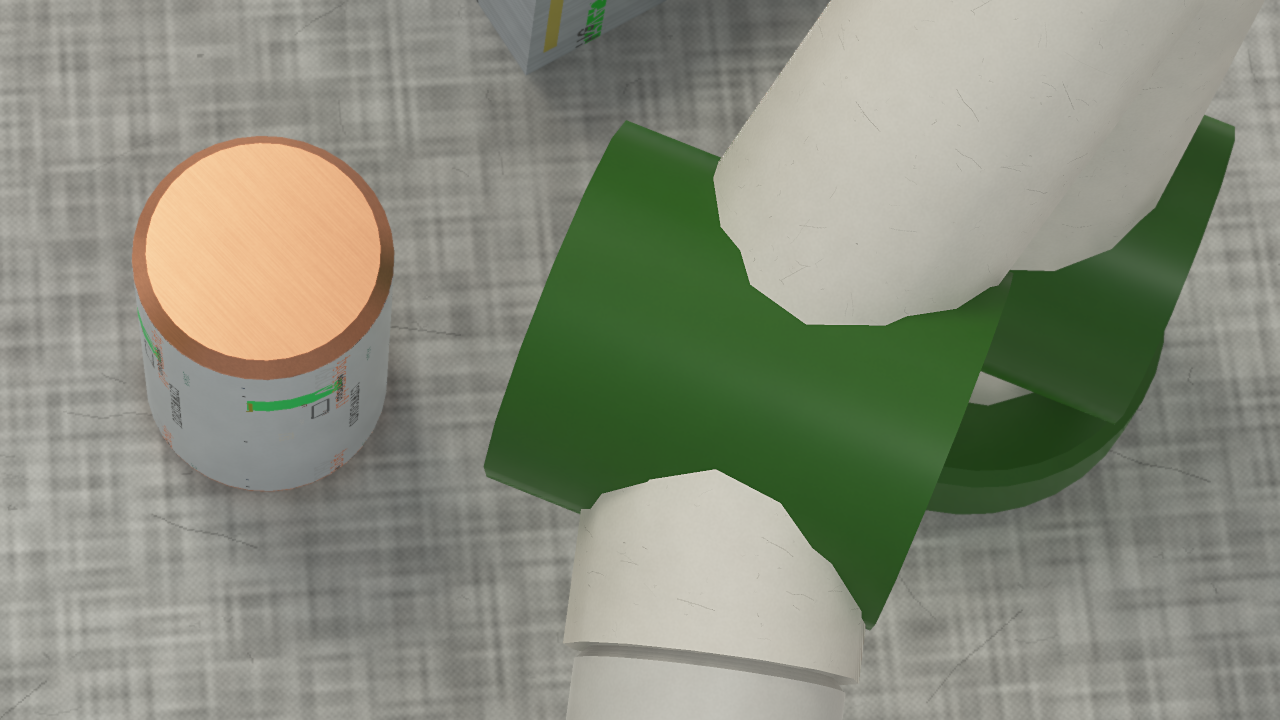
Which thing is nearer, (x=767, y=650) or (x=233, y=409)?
(x=767, y=650)

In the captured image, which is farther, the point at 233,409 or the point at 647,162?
the point at 233,409

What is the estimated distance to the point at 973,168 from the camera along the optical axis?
83.8cm

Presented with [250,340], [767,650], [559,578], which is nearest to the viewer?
[767,650]

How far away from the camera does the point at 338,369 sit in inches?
41.36

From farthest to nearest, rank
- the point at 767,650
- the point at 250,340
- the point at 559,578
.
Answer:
the point at 559,578
the point at 250,340
the point at 767,650

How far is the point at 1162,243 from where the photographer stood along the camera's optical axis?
1.03 meters

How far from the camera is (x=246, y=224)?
1.05 meters

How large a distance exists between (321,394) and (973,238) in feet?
0.90

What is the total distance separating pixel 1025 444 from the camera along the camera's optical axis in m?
1.12

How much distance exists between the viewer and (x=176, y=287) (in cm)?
103.9

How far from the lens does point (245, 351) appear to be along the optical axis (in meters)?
1.03

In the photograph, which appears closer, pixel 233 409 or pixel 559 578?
pixel 233 409

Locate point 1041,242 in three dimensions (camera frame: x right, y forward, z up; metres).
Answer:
(0.110, 1.019, 0.032)

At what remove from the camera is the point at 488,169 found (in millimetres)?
1179

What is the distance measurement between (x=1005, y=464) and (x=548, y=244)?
16.3 cm

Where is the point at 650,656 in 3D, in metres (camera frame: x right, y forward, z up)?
(0.002, 0.855, -0.068)

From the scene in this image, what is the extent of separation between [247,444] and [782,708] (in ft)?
0.93

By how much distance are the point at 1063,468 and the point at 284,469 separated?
23.6cm

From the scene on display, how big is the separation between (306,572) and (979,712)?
210mm

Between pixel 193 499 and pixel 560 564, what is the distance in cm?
11.4

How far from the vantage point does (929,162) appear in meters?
0.84

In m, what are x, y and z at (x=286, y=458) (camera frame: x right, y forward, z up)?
(-0.105, 1.104, -0.029)
